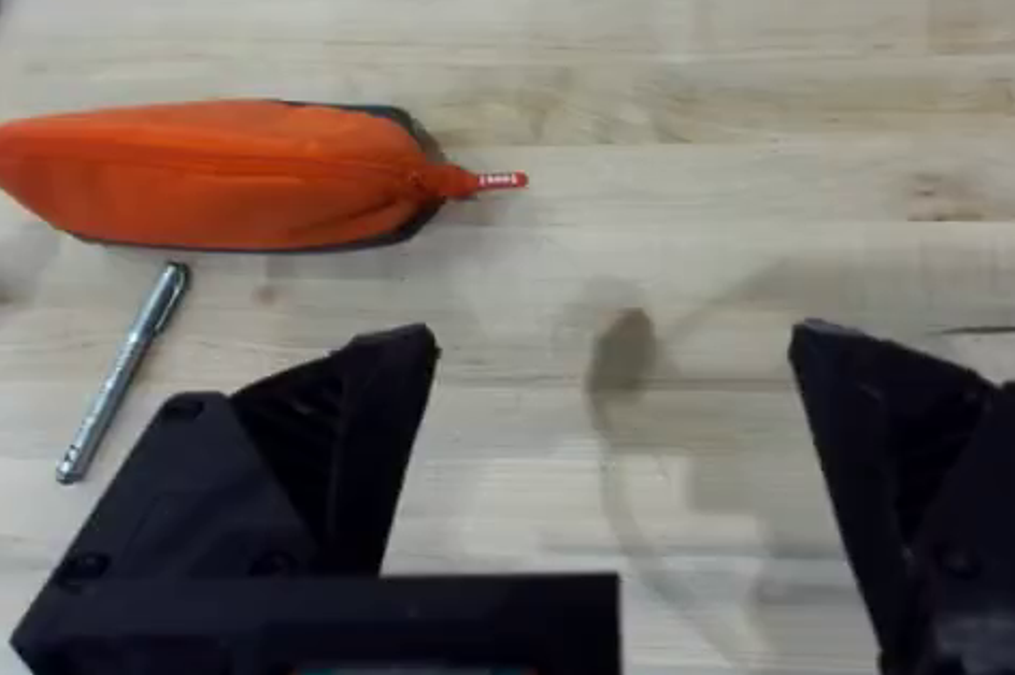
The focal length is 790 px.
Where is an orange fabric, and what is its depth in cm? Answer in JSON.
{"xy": [222, 173], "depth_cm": 36.7}
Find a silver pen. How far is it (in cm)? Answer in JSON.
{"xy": [164, 295], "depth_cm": 45.4}
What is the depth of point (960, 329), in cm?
41.1
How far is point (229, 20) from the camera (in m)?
0.47
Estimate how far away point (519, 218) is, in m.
0.44
